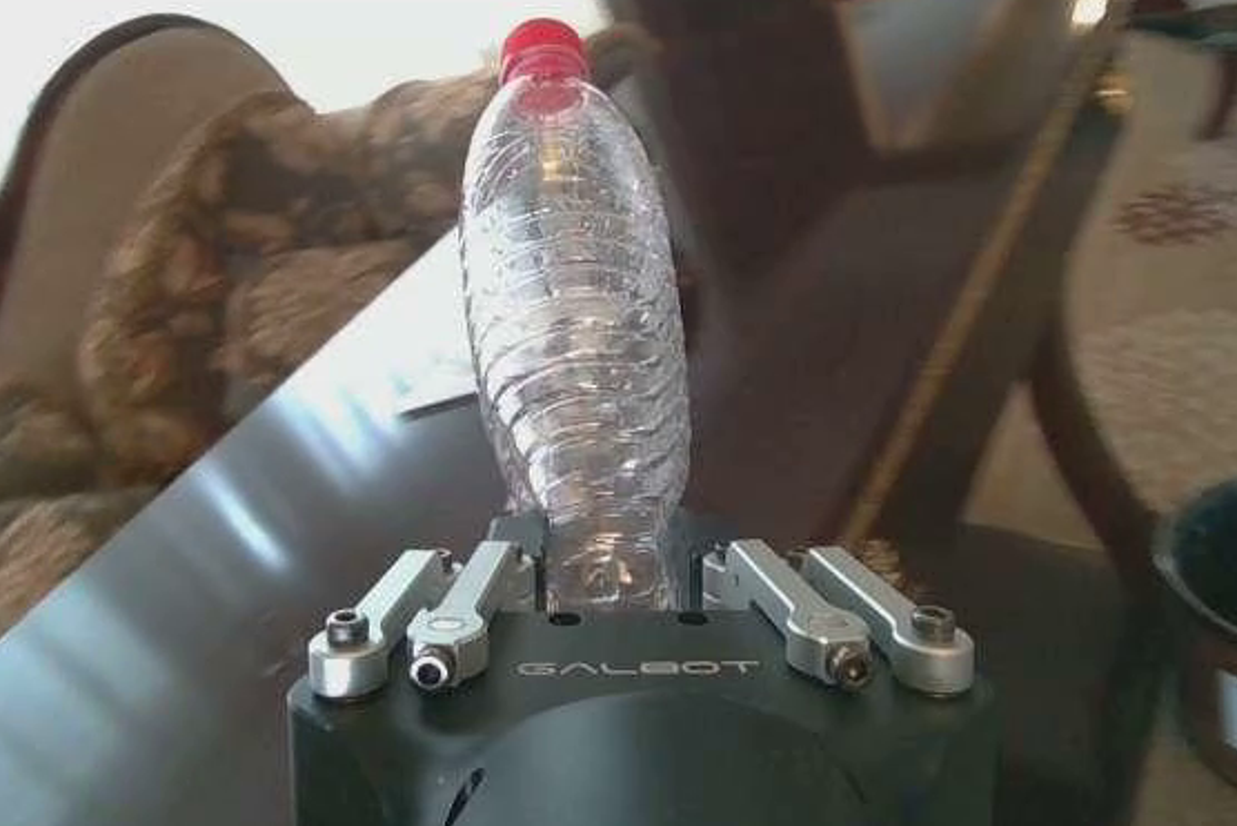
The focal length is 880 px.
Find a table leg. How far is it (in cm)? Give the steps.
Location: (1091, 473)
Endpoints: (1060, 469), (1109, 448)
Size in the image = √((1109 - 1060)² + (469 - 448)²) = 53 px
Real size ≈ 5.4 cm
Depth = focal length × real size / size in the image = 880 × 5.4 / 53 = 89.7 cm
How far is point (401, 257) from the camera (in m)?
1.614
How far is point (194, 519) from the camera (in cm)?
55.3
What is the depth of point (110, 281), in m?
1.548
